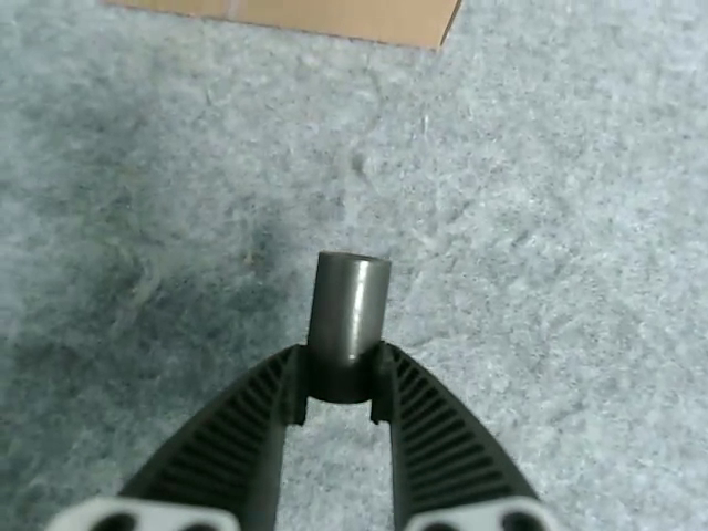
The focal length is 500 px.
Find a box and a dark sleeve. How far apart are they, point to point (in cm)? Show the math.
Box: at (300, 17), depth ~ 21.2 cm
Dark sleeve: at (350, 304), depth ~ 12.3 cm
Difference across the image ~ 11.7 cm
Depth difference = 21.2 - 12.3 = 8.9 cm
Distance = sqrt(difference across the image**2 + depth difference**2) = sqrt(11.7**2 + 8.9**2) = 14.7 cm
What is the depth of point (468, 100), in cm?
22.3
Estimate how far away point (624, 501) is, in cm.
17.5
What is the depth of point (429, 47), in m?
0.228
